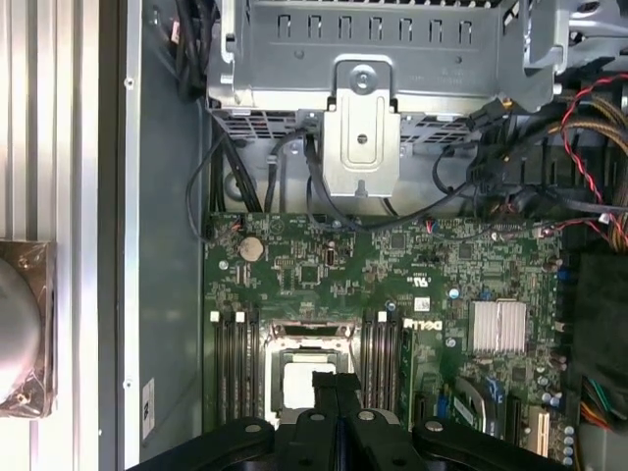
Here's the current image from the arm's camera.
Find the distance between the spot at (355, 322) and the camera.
13.2 inches.

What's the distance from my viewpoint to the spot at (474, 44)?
9.6 inches.

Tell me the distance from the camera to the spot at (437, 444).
4.0 inches.

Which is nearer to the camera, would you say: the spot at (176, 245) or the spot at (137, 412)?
The spot at (137, 412).

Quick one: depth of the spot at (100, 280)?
7.0 inches.

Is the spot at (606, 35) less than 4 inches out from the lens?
Nope.

